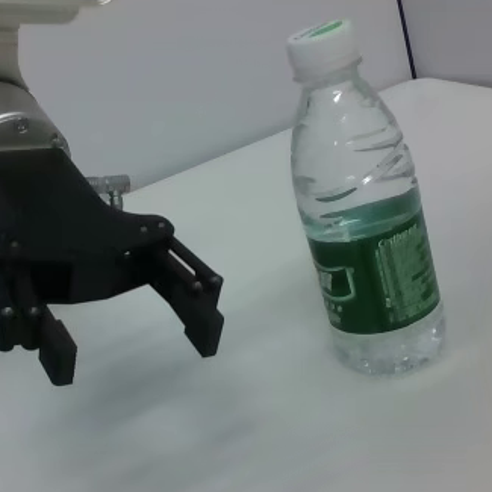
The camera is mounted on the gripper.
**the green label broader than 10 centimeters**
No.

